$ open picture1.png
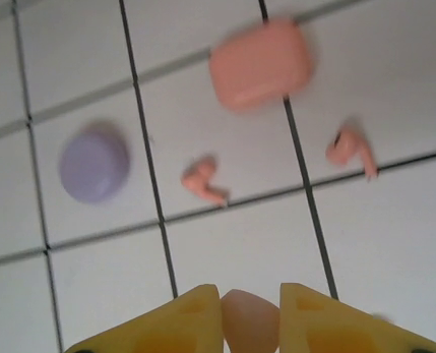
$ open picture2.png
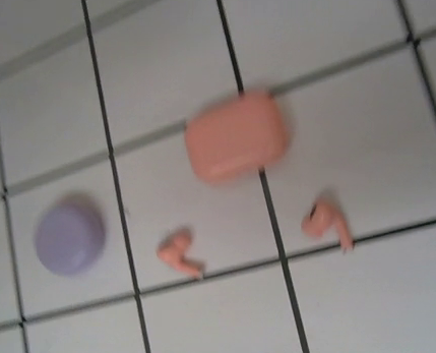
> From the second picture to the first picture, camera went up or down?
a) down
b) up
a)
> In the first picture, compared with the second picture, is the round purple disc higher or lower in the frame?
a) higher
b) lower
a)
